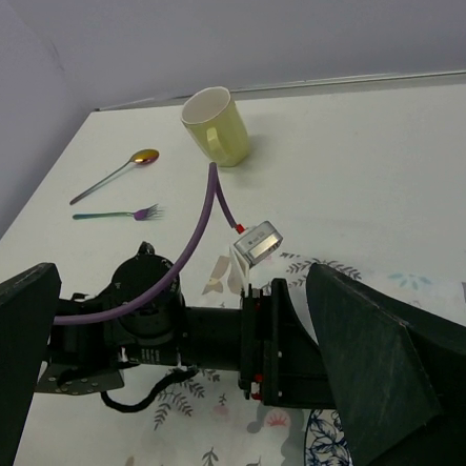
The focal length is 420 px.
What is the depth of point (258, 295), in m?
0.364
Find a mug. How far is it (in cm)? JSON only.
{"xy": [216, 124], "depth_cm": 59.5}
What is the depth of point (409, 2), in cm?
55.1
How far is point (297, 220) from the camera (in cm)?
55.4
